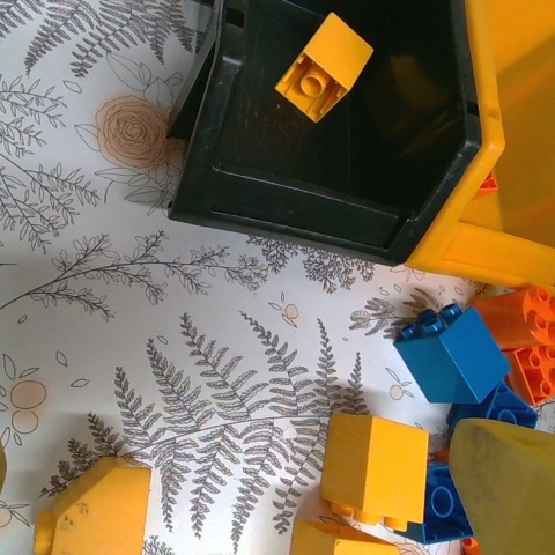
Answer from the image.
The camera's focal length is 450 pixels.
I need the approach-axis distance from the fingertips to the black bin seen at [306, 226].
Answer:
I'd say 12.3 centimetres.
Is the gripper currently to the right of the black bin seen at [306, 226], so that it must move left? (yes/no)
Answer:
No
